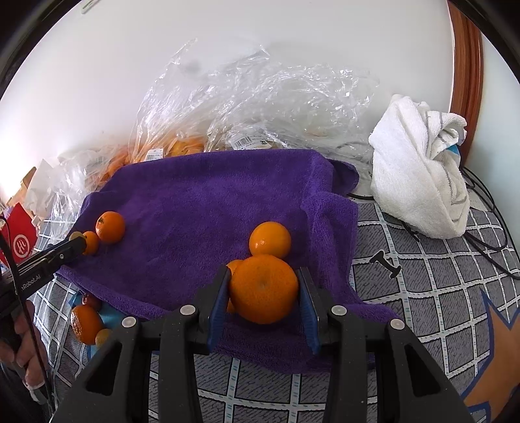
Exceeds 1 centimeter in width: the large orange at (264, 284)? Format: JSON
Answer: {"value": true}
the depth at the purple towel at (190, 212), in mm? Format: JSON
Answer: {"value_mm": 224}
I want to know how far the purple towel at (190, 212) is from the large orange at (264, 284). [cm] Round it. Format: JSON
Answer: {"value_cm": 16}
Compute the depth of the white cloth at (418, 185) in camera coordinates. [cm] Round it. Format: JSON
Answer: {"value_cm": 14}
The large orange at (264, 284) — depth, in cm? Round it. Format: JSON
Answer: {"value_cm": 10}
